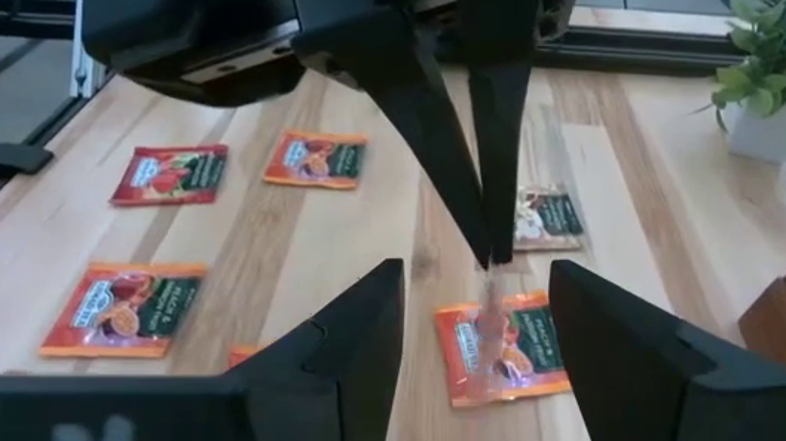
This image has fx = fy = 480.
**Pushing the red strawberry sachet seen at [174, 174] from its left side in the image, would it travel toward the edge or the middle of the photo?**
The middle

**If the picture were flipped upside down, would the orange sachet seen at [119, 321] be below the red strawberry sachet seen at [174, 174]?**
No

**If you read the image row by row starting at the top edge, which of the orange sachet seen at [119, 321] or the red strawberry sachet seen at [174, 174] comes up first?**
The red strawberry sachet

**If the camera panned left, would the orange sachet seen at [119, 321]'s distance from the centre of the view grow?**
No

